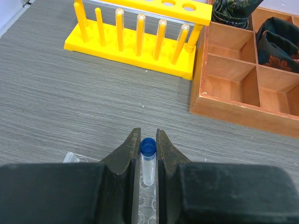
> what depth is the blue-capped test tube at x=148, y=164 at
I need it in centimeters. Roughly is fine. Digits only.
16
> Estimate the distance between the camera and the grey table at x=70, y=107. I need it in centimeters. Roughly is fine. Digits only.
27
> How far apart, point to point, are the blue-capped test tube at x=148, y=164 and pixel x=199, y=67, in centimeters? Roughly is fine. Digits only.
19
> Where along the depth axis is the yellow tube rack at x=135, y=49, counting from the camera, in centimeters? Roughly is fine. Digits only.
31
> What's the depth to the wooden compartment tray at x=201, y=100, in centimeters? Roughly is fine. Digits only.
25
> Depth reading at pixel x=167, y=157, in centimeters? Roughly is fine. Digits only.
9
